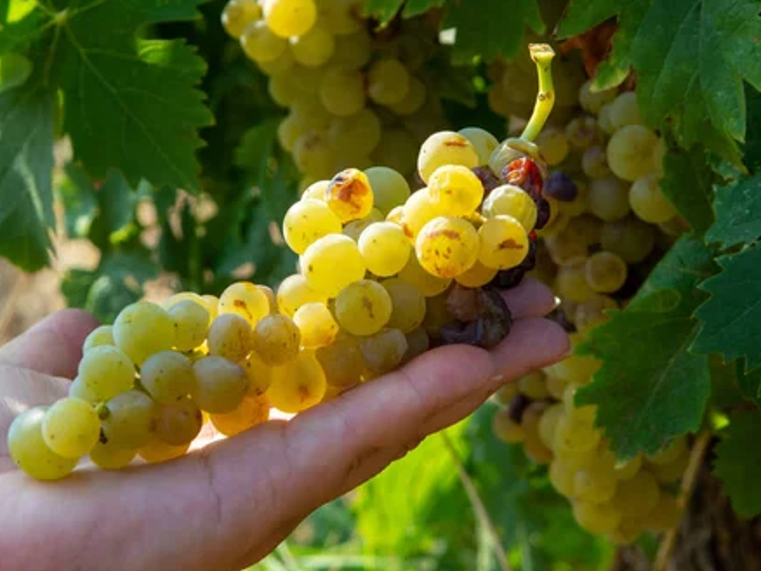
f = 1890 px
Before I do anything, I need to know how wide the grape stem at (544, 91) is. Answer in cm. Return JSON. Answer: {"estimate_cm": 0.4}
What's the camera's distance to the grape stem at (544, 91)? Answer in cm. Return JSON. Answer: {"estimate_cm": 47.8}
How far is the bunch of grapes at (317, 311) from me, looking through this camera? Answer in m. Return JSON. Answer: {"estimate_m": 0.470}
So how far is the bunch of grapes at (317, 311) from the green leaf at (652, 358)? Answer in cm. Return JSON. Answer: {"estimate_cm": 9.9}
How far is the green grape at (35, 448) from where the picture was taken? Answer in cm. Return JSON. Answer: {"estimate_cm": 46.6}
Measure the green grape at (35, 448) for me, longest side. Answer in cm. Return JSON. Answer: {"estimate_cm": 1.8}
